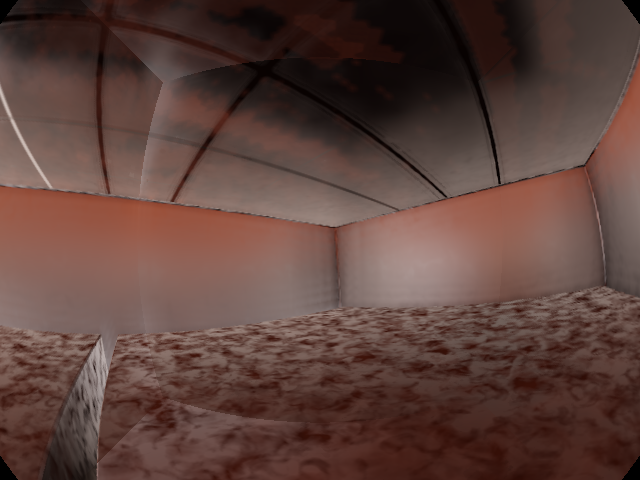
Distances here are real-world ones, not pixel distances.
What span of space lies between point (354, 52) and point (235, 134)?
28.4cm

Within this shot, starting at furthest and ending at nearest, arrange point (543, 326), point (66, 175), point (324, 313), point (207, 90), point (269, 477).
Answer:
point (324, 313)
point (66, 175)
point (543, 326)
point (207, 90)
point (269, 477)

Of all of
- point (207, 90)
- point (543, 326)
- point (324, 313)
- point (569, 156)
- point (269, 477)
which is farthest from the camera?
point (324, 313)

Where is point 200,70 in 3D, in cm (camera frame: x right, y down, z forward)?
(-17.2, -24.5, 24.1)

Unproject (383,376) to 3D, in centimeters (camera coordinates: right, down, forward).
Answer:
(10.1, 21.7, 31.6)

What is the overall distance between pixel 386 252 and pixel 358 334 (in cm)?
58.4

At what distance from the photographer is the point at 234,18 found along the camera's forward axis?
6.74 inches

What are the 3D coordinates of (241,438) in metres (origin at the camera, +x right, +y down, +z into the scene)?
(-0.081, 0.204, 0.168)

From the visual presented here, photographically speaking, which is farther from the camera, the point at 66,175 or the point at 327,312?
the point at 327,312

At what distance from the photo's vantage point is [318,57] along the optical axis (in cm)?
25.4

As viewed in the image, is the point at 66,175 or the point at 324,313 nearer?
the point at 66,175

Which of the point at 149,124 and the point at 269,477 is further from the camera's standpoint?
the point at 149,124

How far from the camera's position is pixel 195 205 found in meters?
0.797

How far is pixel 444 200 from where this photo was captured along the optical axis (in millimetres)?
911

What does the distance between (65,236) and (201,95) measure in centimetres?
68.6

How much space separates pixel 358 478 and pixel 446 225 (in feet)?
3.203

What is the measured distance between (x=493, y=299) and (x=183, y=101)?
3.673ft

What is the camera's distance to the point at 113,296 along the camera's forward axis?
0.533m

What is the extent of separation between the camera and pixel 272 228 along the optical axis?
1.053m

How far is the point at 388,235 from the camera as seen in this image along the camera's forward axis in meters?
1.109

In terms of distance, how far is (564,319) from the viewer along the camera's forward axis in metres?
0.297

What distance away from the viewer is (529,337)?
0.977 feet

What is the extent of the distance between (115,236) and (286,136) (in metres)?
0.661
